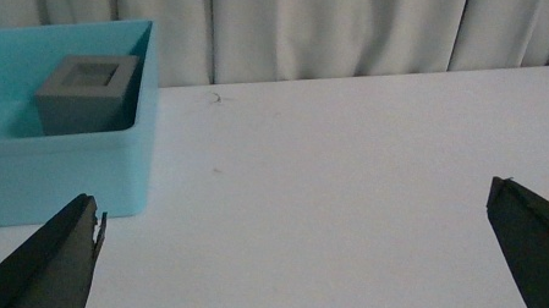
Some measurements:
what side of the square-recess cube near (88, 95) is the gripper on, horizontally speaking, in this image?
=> right
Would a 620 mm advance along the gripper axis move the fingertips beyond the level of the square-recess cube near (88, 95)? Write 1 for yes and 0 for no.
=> 1
